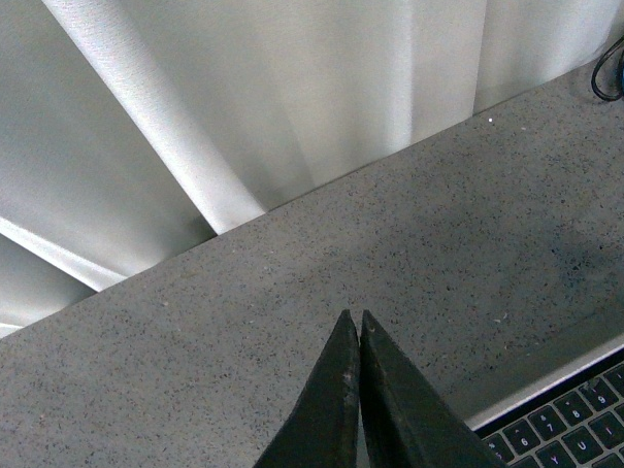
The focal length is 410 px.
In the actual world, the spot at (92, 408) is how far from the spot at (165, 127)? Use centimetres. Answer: Approximately 24.1 centimeters.
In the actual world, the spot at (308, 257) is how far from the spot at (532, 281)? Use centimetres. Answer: Approximately 18.0 centimeters.
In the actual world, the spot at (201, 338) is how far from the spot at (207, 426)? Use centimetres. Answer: Approximately 7.1 centimeters.
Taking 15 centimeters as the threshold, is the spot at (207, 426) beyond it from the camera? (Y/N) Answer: Y.
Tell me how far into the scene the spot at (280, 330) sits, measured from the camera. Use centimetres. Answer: Approximately 33.6 centimeters.
